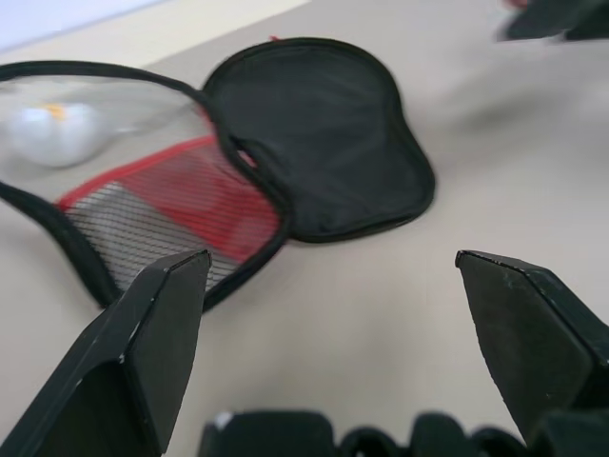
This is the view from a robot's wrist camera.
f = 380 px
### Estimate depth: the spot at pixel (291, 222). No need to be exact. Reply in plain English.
About 0.22m from the camera.

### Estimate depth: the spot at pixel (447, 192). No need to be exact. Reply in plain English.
About 0.24m from the camera.

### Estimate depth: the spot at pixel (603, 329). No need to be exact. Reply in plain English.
About 0.06m from the camera.

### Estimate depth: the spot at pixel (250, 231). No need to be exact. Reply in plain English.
About 0.22m from the camera.

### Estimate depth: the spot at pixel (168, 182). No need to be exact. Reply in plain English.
About 0.24m from the camera.

